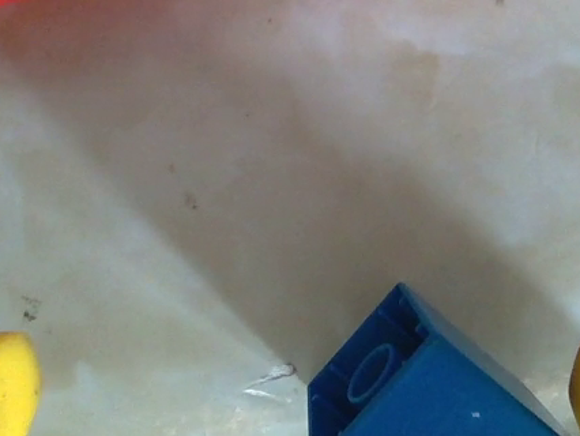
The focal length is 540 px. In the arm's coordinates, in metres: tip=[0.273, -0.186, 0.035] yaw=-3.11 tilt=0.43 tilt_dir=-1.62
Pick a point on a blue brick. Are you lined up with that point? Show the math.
Blue brick: pixel (439, 414)
Where the gripper would land: (300, 321)
Error right in the image ≈ 0.022 m
Error up in the image ≈ -0.006 m
Image right, in the arm's axes = (cos(yaw), sin(yaw)) = (cos(-3.11), sin(-3.11)) = (-1.000, -0.032)
Image up, in the arm's axes = (-sin(yaw), cos(yaw)) = (0.032, -1.000)
Move = error right × image right + error up × image up = 0.022 × (-1.000, -0.032) + (-0.006) × (0.032, -1.000) = (-0.022, 0.005) m
Target = tip + move = (0.273, -0.186) + (-0.022, 0.005) = (0.251, -0.181) m
Length of the move = √((-0.022)² + 0.005²) = 0.023 m
Lined up (within 0.02 m)? 0.023 ≥ 0.02, so no
